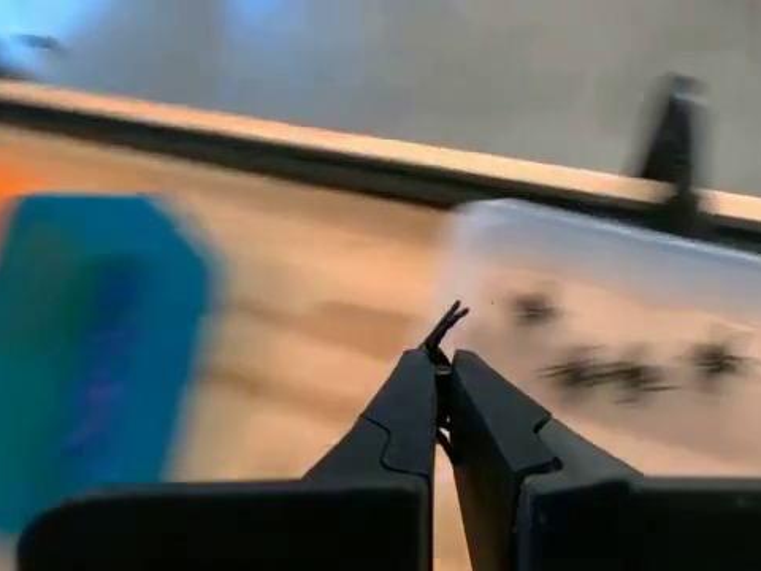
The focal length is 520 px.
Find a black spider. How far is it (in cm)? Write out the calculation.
Location: (715, 359)
Edge pixels: (712, 336), (732, 376)
Apparent span = √((732 − 712)² + (376 − 336)²) = 45 px
True span ≈ 2.1 cm
Distance from the camera = focal length × true span ÷ apparent span = 520 × 2.1 ÷ 45 = 24.3 cm
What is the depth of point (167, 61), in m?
1.490
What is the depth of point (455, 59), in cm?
126.5
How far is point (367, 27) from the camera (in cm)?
136.3
